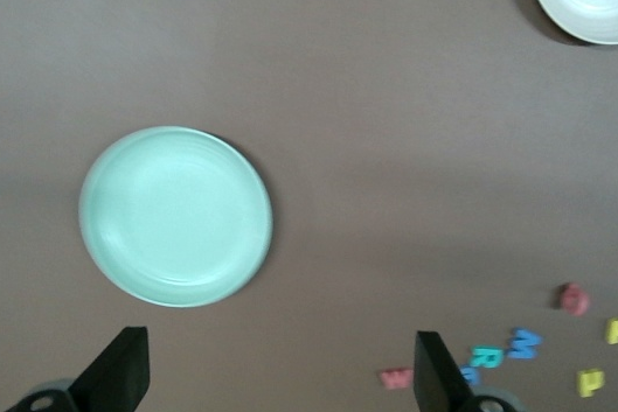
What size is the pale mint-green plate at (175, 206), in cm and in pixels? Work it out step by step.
Actual size ≈ 20.9 cm
Edges: (80, 217), (271, 217)
Size in the image = 271 - 80 = 191 px
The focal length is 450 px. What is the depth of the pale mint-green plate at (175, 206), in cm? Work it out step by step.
Distance from the camera = focal length × actual size / size in the image = 450 × 20.9 / 191 = 49.2 cm
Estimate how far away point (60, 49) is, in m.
0.472
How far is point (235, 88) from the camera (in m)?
0.490
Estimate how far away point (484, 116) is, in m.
0.511
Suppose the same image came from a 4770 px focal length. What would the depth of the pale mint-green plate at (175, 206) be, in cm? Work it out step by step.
Distance from the camera = focal length × actual size / size in the image = 4770 × 20.9 / 191 = 522.0 cm
